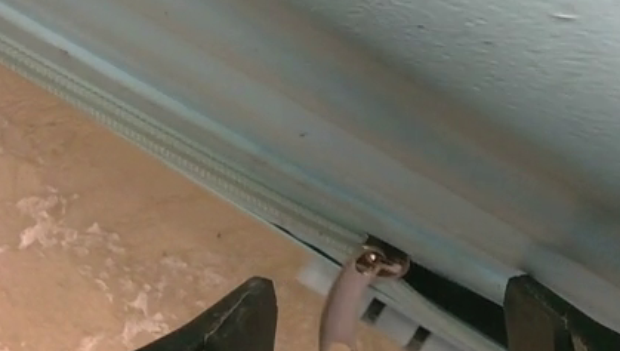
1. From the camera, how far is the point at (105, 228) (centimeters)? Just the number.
30.0
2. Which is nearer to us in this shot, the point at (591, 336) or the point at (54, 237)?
point at (591, 336)
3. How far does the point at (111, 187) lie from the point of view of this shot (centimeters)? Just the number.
30.2
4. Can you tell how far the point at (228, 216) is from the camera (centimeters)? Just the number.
30.1
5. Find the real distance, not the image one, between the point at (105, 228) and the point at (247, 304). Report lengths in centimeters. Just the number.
19.9
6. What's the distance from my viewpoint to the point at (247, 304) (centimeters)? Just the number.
11.7
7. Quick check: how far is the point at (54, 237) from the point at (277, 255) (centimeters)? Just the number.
9.7
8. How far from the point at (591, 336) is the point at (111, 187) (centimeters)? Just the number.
24.9
